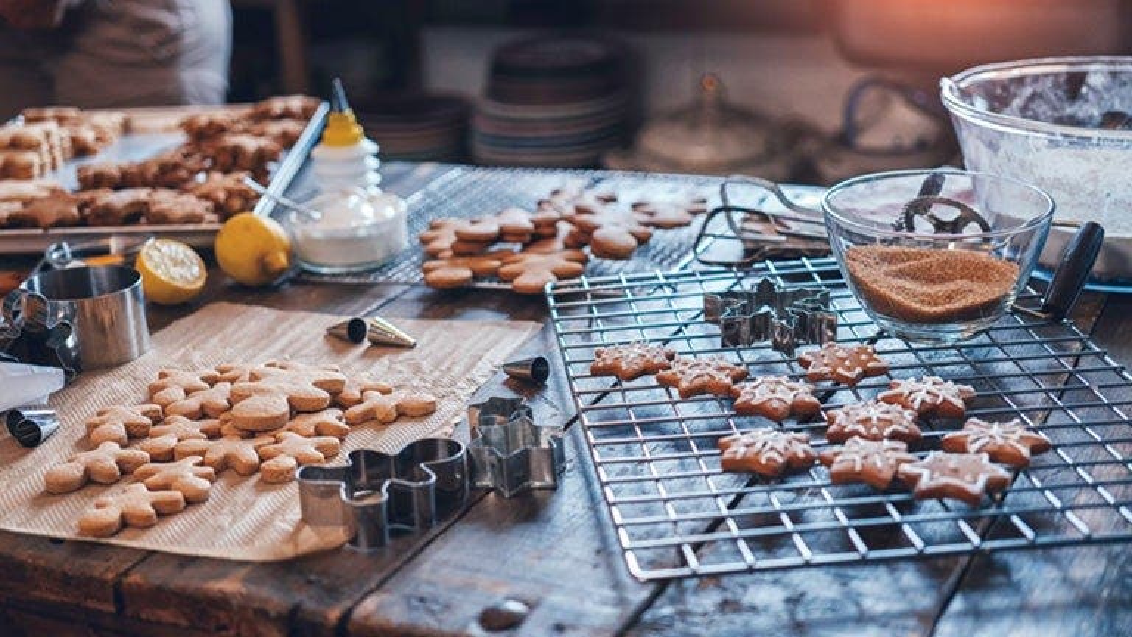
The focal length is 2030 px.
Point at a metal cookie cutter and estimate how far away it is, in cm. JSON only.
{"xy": [386, 490], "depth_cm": 109.4}
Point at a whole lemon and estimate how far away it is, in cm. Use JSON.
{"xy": [252, 249], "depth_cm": 146.0}
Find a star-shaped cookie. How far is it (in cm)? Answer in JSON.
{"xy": [954, 477], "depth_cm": 107.0}
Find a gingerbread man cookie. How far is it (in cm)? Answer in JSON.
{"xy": [282, 394], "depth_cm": 123.7}
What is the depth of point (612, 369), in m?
1.23
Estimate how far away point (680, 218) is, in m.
1.54
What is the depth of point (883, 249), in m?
1.27
